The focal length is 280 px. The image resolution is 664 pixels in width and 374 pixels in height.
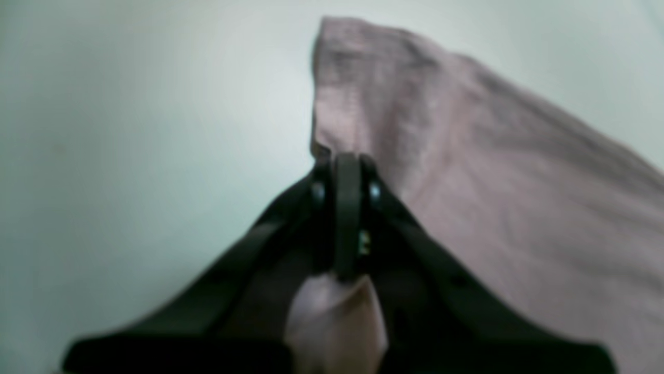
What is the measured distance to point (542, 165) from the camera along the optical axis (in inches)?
5.29

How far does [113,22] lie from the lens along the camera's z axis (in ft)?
0.414

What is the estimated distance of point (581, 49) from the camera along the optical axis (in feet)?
0.461

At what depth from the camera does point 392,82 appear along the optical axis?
0.133 metres

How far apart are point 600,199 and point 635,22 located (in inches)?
3.88

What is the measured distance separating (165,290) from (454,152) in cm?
14.1

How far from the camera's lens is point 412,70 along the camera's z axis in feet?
0.439

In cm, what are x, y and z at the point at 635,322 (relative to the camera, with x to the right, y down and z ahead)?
(14.0, 6.2, 12.9)

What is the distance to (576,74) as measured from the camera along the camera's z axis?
13.9cm

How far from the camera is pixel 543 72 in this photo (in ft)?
0.452

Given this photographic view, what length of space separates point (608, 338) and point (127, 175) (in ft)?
0.751

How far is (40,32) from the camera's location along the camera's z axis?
124 mm

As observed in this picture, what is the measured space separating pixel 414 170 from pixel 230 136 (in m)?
0.083

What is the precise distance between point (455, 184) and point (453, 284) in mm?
81

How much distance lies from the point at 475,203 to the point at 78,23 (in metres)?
0.199

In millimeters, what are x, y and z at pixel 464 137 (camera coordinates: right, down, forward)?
(60, -25, 133)

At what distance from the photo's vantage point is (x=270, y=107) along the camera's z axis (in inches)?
5.01

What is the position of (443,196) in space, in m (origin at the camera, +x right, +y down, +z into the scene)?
(0.049, 0.003, 0.130)
